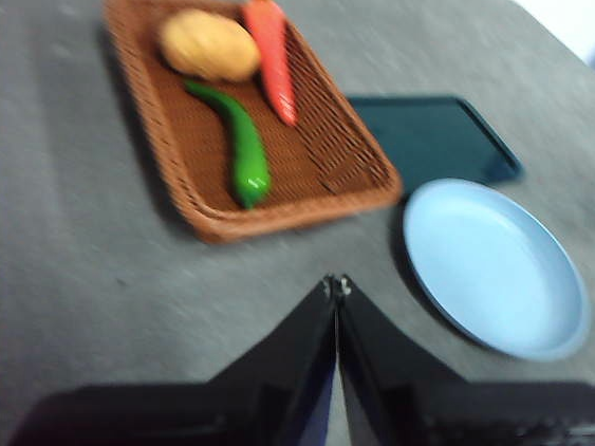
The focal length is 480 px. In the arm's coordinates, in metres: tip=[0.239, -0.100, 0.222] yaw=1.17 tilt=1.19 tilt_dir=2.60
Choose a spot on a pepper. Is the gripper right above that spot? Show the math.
Pepper: pixel (242, 142)
Spot straight below the gripper: below the picture
Gap right in the picture: about -0.029 m
Gap up in the picture: about 0.250 m
Picture right, in the arm's axes = (cos(yaw), sin(yaw)) = (cos(1.17), sin(1.17)) = (0.390, 0.921)
Picture up, in the arm's axes = (-sin(yaw), cos(yaw)) = (-0.921, 0.390)
Move = gap right * picture right + gap up * picture up = -0.029 * (0.390, 0.921) + 0.250 * (-0.921, 0.390) = (-0.242, 0.071) m
Goal = tip + move = (0.239, -0.100) + (-0.242, 0.071) = (-0.003, -0.029) m
Distance to move = sqrt((-0.242)^2 + 0.071^2) = 0.252 m
Lined up (within 0.02 m)? 0.252 >= 0.02, so no
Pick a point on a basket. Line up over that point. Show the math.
Basket: pixel (339, 166)
Spot straight below the gripper: below the picture
Gap right in the picture: about 0.063 m
Gap up in the picture: about 0.268 m
Picture right, in the arm's axes = (cos(yaw), sin(yaw)) = (cos(1.17), sin(1.17)) = (0.390, 0.921)
Picture up, in the arm's axes = (-sin(yaw), cos(yaw)) = (-0.921, 0.390)
Move = gap right * picture right + gap up * picture up = 0.063 * (0.390, 0.921) + 0.268 * (-0.921, 0.390) = (-0.222, 0.163) m
Goal = tip + move = (0.239, -0.100) + (-0.222, 0.163) = (0.017, 0.063) m
Distance to move = sqrt((-0.222)^2 + 0.163^2) = 0.275 m
Already lined up (within 0.02 m)? 0.275 >= 0.02, so no
